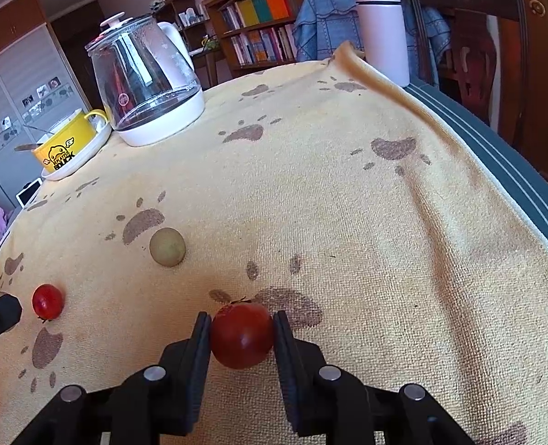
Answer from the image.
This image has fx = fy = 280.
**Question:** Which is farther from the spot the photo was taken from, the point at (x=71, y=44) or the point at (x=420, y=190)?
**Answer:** The point at (x=71, y=44) is the more distant one.

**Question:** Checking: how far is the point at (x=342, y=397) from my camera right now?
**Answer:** It's roughly 64 mm from the lens.

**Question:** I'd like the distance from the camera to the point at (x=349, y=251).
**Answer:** Its depth is about 164 mm.

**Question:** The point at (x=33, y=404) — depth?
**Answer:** Maybe 115 mm.

